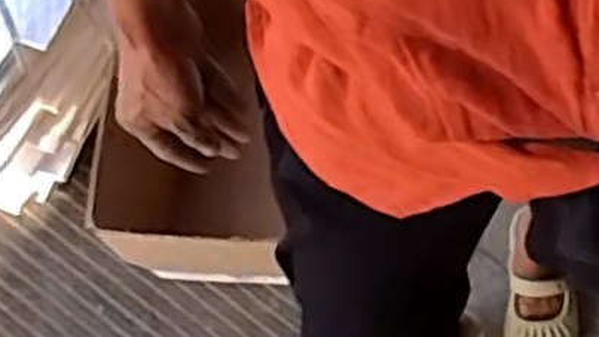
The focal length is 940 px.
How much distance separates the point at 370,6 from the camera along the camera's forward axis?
1.065ft

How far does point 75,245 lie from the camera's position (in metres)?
1.42

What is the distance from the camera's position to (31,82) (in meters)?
1.30

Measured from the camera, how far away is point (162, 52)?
60.1 cm

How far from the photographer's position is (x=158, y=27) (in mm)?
589

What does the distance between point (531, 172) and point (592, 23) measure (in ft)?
0.50

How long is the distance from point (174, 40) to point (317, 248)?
0.17 meters

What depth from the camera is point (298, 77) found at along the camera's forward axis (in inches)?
19.05

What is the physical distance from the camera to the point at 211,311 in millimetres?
1358

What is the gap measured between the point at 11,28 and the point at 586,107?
1.01 metres

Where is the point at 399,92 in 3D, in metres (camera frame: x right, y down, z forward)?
(0.041, -0.031, 0.387)

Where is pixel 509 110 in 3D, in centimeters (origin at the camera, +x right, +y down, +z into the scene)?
(8.3, -2.4, 37.2)

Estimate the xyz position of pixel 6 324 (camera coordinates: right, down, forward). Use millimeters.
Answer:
(-399, 220, 1399)

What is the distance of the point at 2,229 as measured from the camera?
1437 millimetres

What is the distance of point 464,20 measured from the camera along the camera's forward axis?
318mm
